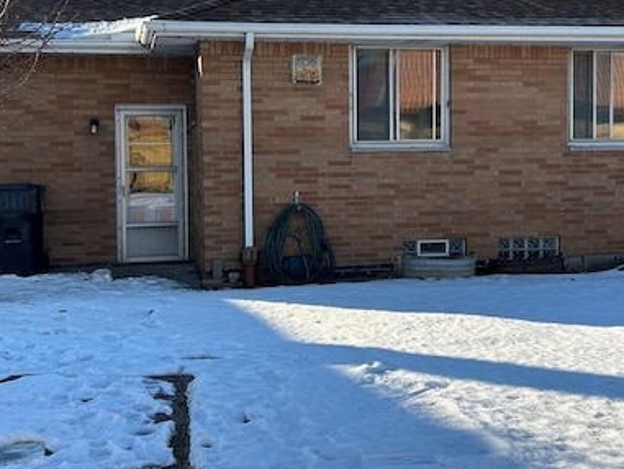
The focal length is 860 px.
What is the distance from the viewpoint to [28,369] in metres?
6.59

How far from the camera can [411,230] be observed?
1072 centimetres

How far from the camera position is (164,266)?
11849 millimetres

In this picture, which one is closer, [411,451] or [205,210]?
[411,451]

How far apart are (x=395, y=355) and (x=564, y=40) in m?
5.61

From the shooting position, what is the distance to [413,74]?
1059cm

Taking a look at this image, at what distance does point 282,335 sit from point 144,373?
150 cm

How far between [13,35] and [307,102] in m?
3.42

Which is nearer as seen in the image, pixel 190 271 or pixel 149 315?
pixel 149 315

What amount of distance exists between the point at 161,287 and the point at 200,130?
1919 mm

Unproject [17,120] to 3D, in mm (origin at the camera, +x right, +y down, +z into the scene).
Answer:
(-3955, -1532, 11535)

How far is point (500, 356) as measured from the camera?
22.0ft

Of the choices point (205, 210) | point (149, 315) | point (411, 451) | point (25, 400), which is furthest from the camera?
point (205, 210)

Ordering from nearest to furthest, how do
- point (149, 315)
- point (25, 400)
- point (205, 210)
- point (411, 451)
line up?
point (411, 451) → point (25, 400) → point (149, 315) → point (205, 210)

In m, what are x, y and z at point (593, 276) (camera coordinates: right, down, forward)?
(3.46, 0.51, 10.44)

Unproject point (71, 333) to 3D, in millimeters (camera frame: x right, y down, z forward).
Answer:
(-2139, 877, 7732)

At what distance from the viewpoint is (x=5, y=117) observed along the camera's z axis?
1149 centimetres

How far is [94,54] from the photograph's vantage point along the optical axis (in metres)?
11.5

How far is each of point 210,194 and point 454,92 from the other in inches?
130

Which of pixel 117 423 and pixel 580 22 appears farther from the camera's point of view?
pixel 580 22

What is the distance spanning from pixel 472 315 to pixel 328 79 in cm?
361

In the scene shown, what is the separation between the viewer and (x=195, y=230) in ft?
38.1

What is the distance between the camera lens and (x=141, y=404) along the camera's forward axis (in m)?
5.68
